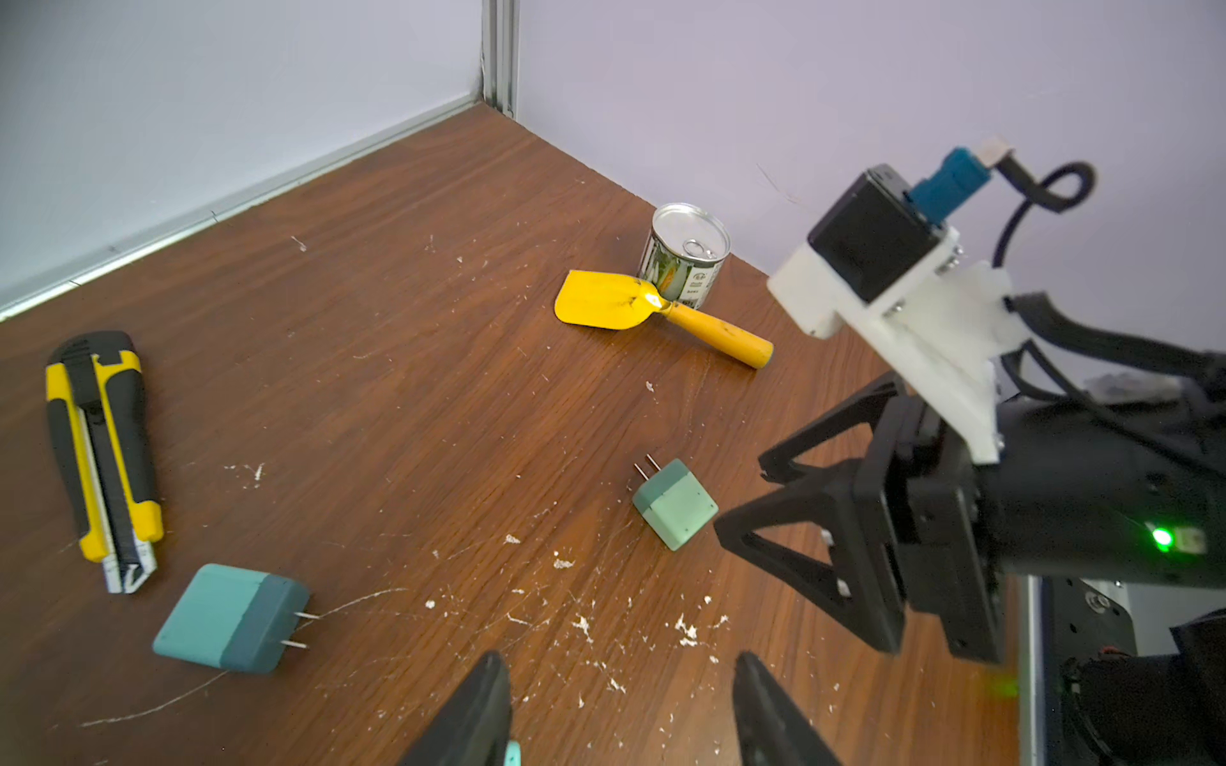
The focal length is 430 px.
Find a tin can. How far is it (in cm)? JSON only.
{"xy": [686, 256], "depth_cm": 36.8}
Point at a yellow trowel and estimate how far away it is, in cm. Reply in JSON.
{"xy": [653, 303], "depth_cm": 38.0}
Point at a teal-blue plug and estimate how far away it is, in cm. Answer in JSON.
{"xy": [232, 616], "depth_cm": 20.6}
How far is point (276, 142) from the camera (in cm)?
38.5
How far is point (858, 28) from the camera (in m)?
0.376
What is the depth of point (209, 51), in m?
0.318
